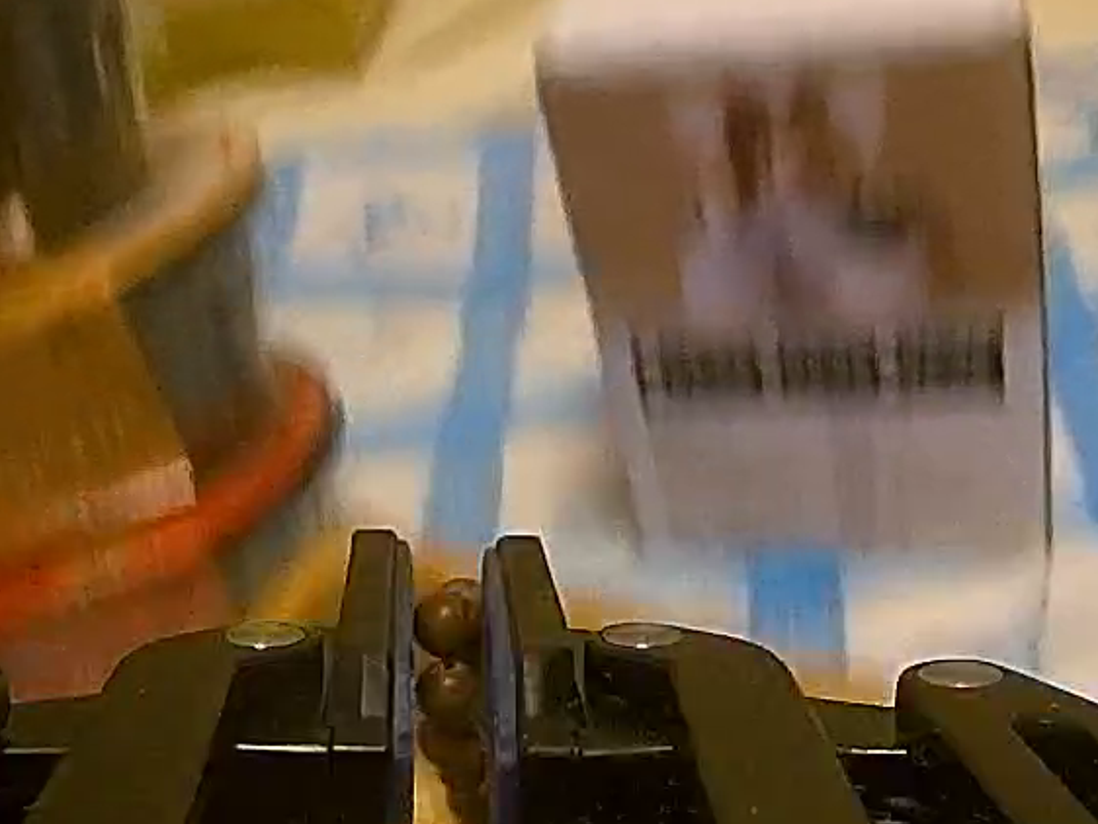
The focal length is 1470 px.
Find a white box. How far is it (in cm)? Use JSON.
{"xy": [788, 90], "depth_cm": 36.9}
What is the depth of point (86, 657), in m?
0.421
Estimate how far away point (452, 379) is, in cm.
60.0
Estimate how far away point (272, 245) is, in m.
0.719
